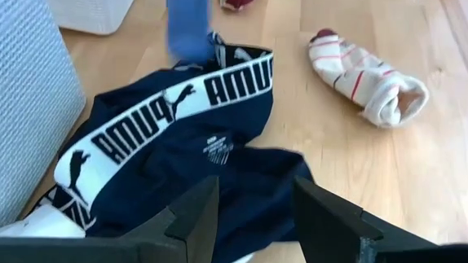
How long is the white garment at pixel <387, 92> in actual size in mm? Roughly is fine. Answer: 124 mm
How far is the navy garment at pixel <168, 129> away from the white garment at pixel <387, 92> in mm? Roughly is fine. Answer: 191 mm
